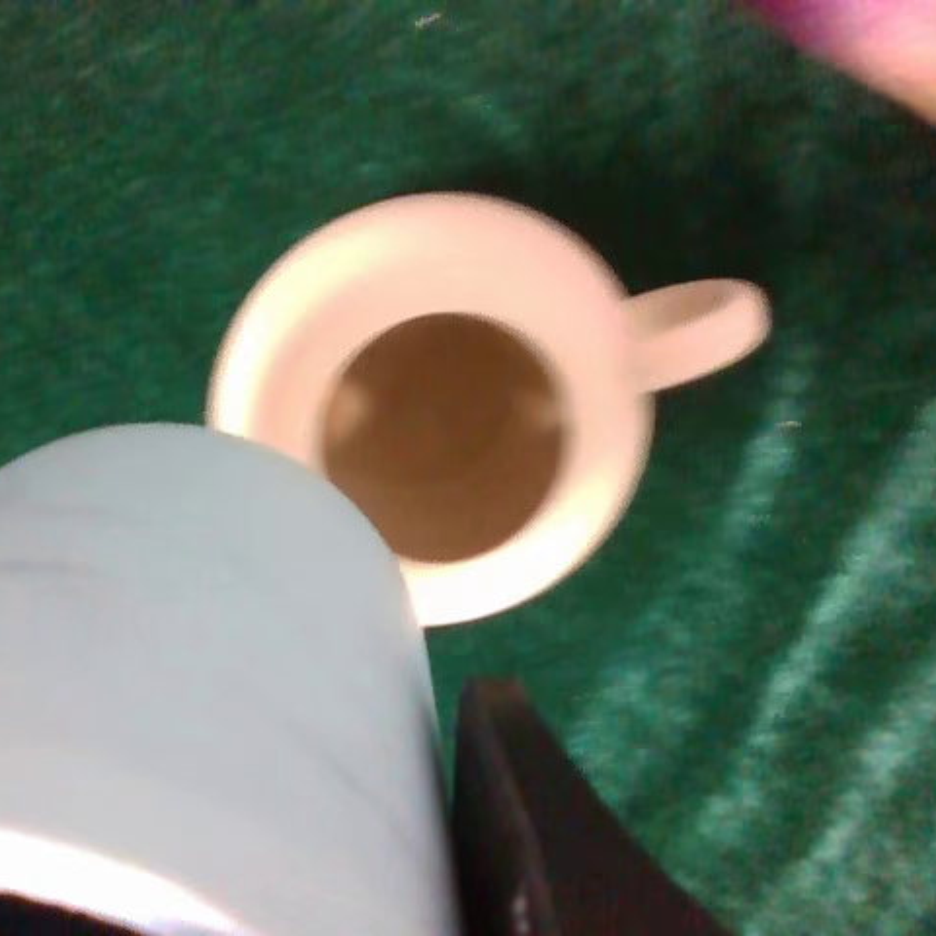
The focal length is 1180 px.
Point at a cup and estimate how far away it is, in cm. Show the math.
Position in the image: (443, 351)
Opposite edges: (313, 235), (633, 491)
Size in pixels = √((633 - 313)² + (491 - 235)²) = 410 px
Real size ≈ 8.2 cm
Depth = focal length · real size / size in pixels = 1180 · 8.2 / 410 = 23.6 cm
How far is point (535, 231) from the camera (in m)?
0.233
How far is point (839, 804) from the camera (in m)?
0.305
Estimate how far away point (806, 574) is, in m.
0.291
